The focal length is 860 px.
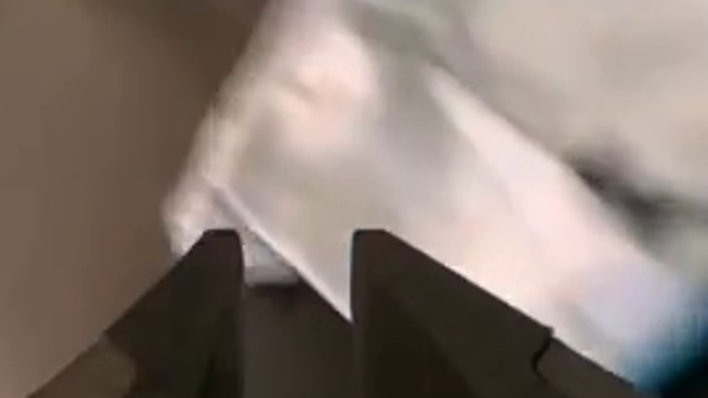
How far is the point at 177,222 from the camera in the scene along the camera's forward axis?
0.416 meters

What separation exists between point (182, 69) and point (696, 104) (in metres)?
0.267

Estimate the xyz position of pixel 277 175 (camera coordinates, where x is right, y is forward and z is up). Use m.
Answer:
(-0.035, 0.376, 0.011)

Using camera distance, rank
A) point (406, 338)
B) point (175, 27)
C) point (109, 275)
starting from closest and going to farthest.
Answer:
point (406, 338)
point (109, 275)
point (175, 27)

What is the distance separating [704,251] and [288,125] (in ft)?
0.586

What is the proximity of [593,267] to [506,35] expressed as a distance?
13.0 centimetres

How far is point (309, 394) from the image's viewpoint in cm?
35.4

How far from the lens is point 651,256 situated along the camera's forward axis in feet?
0.934

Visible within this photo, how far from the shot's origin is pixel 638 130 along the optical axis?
32.2 centimetres

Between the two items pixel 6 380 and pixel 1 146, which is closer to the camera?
pixel 6 380

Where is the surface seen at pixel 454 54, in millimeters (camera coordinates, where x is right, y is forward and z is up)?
(42, 380, 64)

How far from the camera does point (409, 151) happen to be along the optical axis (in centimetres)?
36.2

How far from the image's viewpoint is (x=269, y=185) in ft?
1.227

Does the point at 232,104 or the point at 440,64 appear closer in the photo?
the point at 440,64

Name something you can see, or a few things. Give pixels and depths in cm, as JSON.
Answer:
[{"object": "pale towel", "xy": [527, 85], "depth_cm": 36.4}]

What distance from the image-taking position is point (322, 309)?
0.368m

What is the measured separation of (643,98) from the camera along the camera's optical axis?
13.40 inches
